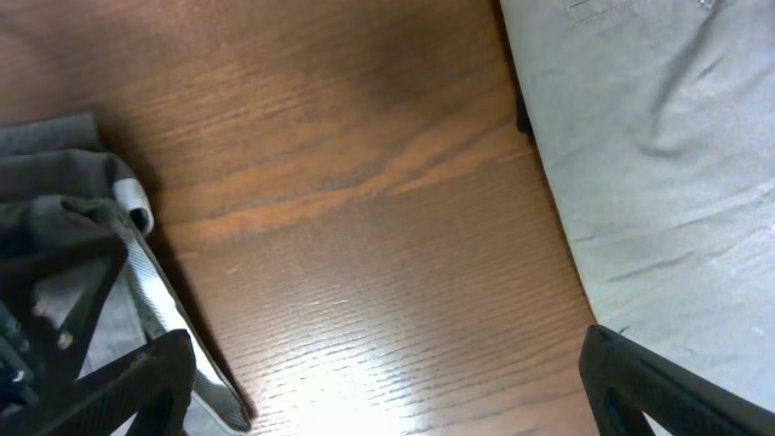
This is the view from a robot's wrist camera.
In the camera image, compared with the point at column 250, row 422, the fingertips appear higher.
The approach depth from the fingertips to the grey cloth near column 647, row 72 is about 17.1 centimetres.
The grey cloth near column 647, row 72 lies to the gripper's right.
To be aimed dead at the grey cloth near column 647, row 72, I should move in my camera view up.
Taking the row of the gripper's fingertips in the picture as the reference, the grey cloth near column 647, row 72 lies above it.
